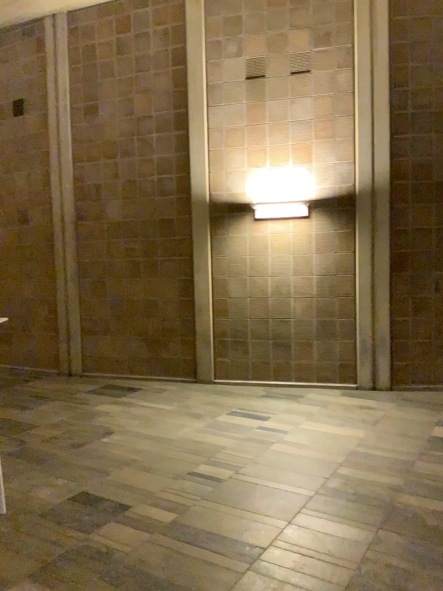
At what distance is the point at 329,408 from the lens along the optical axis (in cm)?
476

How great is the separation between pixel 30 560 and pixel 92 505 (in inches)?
22.6

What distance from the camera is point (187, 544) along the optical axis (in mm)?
2555

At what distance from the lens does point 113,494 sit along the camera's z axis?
3139 mm

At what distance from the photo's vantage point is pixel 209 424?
4445mm

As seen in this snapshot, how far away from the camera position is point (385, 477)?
3.28m

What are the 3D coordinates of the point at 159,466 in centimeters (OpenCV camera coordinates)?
(-44, 128, 355)

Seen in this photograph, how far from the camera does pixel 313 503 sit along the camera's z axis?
117 inches

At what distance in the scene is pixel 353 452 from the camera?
146 inches

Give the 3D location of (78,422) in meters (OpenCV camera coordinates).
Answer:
(-1.31, 1.23, 4.52)

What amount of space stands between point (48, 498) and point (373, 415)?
2873mm

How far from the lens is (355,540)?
8.39ft

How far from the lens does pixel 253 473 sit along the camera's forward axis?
341 cm

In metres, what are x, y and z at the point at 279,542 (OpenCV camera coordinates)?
(0.30, 1.32, 2.55)
